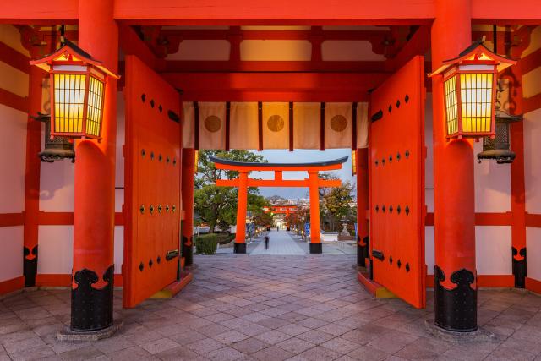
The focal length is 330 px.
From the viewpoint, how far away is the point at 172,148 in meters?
5.56

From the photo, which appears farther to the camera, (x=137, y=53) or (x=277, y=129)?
(x=277, y=129)

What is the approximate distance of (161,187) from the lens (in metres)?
5.05

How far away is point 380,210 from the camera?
5402mm

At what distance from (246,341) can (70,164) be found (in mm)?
4482

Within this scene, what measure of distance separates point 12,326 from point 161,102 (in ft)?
11.2

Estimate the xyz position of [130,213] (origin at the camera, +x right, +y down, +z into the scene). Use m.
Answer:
(-1.73, 0.41, 4.13)

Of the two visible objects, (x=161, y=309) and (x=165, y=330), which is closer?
(x=165, y=330)

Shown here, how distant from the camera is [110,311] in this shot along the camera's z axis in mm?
3701

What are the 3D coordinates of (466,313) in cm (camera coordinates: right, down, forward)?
(207, 140, 353)

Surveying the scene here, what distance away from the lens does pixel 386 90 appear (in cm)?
519

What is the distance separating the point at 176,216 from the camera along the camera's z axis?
575 centimetres

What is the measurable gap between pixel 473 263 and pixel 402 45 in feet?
12.2

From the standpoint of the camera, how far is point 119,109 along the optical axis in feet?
19.2

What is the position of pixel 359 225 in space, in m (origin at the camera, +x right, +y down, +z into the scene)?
(2.14, 1.07, 8.02)

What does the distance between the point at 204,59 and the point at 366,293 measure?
4.83m

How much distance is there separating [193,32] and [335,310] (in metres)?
5.07

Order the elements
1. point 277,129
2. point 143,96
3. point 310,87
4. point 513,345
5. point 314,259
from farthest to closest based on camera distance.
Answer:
point 314,259, point 277,129, point 310,87, point 143,96, point 513,345

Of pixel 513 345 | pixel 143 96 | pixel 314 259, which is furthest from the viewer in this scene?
pixel 314 259

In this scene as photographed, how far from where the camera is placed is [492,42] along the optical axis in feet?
18.7

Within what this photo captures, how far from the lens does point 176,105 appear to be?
226 inches

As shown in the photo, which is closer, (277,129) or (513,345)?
(513,345)

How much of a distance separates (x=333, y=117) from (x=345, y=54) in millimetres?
1668
